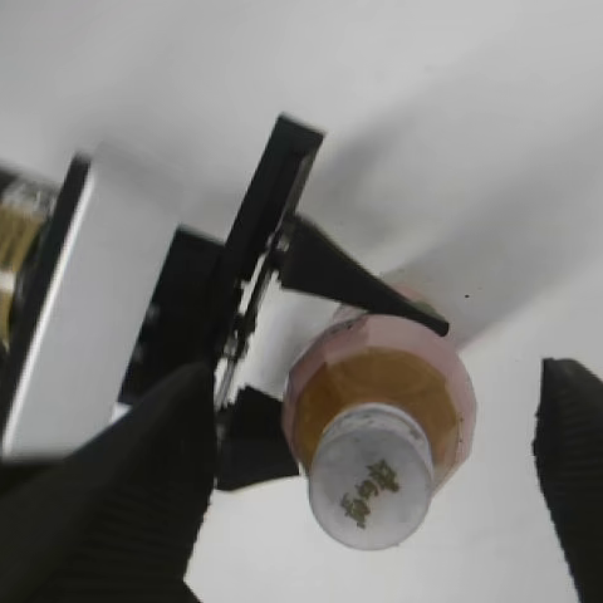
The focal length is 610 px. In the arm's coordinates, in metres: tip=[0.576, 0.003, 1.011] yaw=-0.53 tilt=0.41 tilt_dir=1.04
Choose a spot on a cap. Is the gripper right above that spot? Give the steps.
Cap: at (369, 490)
Spot straight below the gripper: (378, 367)
Gap right in the image ≈ -0.002 m
Gap up in the image ≈ -0.020 m
Image right, in the arm's axes = (cos(yaw), sin(yaw)) = (cos(-0.53), sin(-0.53)) = (0.863, -0.506)
Image up, in the arm's axes = (-sin(yaw), cos(yaw)) = (0.506, 0.863)
Move = gap right * image right + gap up * image up = -0.002 * (0.863, -0.506) + (-0.020) * (0.506, 0.863) = (-0.012, -0.016) m
Goal = tip + move = (0.576, 0.003) + (-0.012, -0.016) = (0.564, -0.013) m
Length of the move = sqrt((-0.012)^2 + (-0.016)^2) = 0.02000 m
Lined up (within 0.02 m)? 0.02000 >= 0.02, so no
